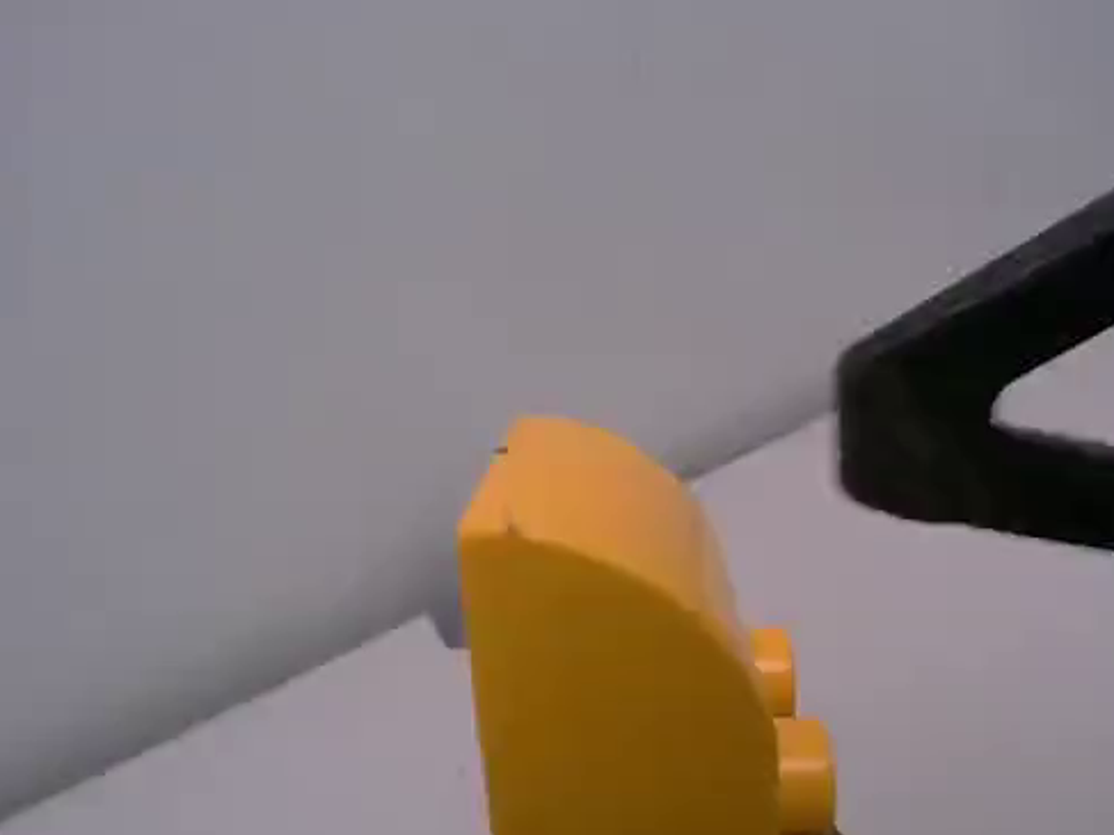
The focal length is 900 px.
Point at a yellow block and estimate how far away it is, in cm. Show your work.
Location: (625, 730)
Endpoints: (486, 772), (774, 736)
Size in pixels = sqrt((774 - 486)**2 + (772 - 736)**2) = 290 px
True size ~ 2.0 cm
Distance from the camera = focal length * true size / size in pixels = 900 * 2.0 / 290 = 6.2 cm
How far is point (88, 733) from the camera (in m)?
0.382
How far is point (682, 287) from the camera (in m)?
0.427
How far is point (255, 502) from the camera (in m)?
0.366
